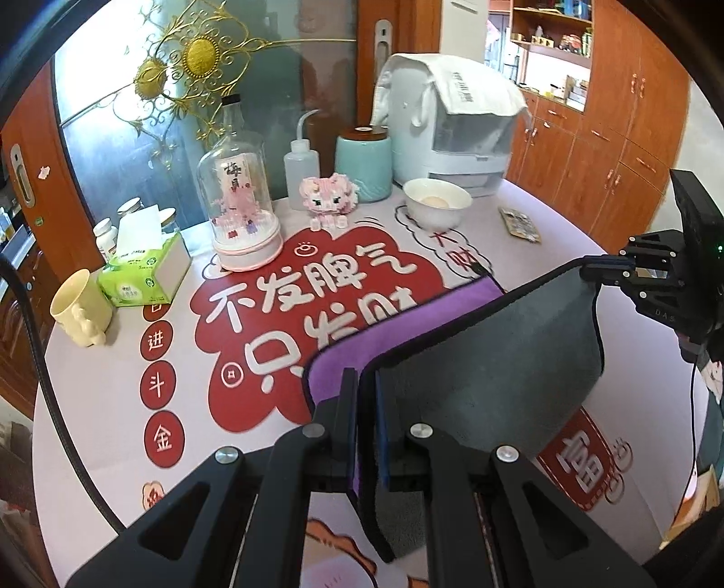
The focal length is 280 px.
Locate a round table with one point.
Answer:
(113,385)

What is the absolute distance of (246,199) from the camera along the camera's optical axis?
0.348 metres

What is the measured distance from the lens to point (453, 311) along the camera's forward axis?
32.1 centimetres

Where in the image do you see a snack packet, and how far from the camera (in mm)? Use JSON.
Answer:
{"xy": [521, 225], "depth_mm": 470}

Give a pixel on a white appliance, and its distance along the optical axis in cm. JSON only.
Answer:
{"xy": [453, 136], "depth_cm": 40.4}

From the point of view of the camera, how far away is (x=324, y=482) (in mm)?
61

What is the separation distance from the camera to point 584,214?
1.340 metres

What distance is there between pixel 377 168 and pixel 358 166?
0.034 meters

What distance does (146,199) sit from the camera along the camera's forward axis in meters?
0.398

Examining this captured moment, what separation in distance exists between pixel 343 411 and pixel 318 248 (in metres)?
0.347

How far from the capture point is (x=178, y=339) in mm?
290

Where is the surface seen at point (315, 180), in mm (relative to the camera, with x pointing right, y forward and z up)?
(-69, 392, 194)

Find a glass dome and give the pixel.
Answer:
[240,208]

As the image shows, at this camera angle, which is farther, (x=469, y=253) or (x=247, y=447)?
(x=469, y=253)

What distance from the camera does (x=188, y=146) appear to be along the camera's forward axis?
0.390 metres

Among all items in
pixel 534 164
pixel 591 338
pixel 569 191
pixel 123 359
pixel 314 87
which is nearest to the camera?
pixel 591 338

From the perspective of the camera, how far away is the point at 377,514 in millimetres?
113

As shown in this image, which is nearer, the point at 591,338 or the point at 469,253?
the point at 591,338

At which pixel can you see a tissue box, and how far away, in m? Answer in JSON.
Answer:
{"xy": [145, 269], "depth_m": 0.283}

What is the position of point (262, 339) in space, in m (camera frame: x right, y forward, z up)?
(-0.109, 0.296, -0.037)

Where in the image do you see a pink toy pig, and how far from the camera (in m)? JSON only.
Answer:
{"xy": [328, 199], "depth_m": 0.407}

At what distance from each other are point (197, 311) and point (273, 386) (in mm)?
158

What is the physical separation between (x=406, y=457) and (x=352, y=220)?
438 millimetres
